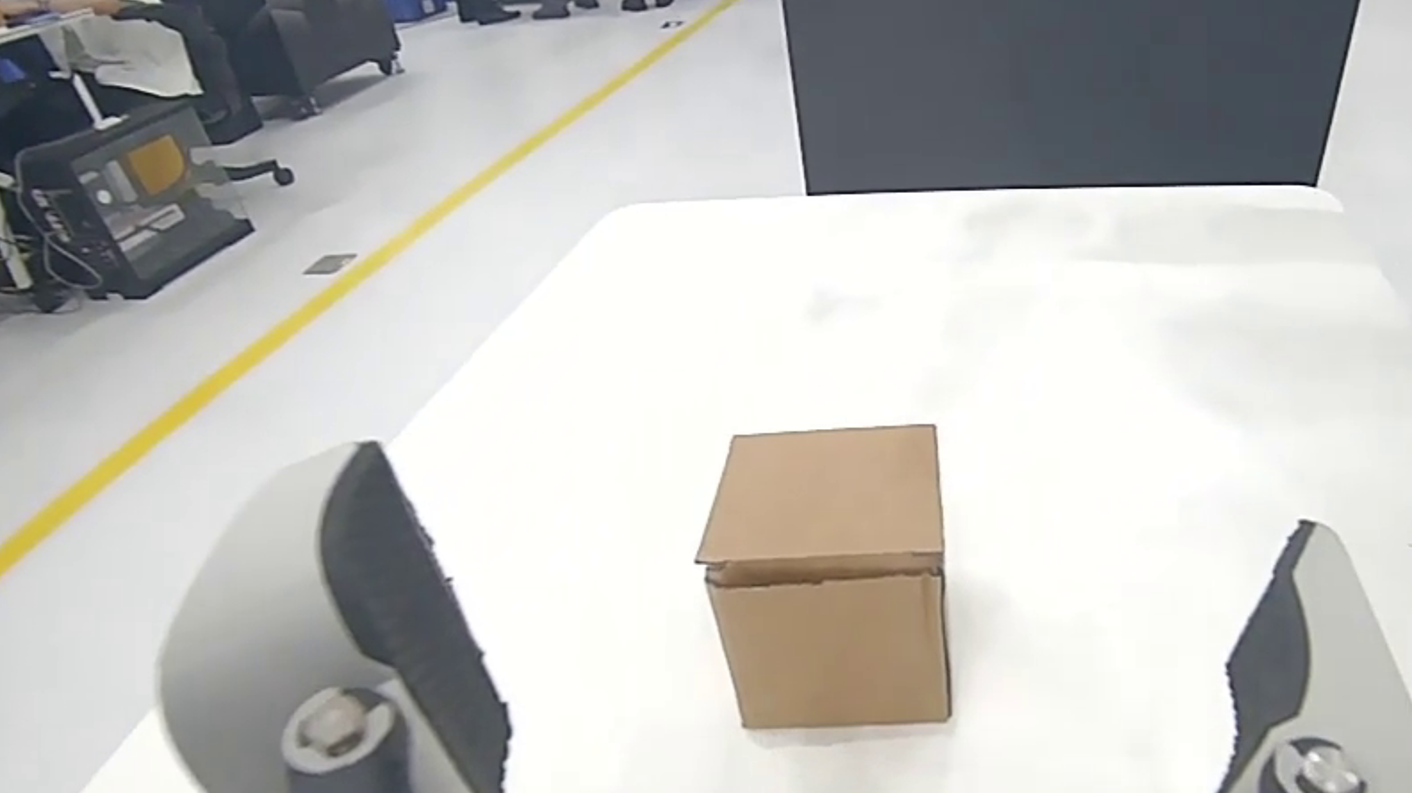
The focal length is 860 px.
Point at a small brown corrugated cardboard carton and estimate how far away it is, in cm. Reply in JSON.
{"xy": [820, 553], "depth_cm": 27.6}
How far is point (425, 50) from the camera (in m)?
4.864
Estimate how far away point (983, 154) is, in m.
1.237
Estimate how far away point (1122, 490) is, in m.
0.407
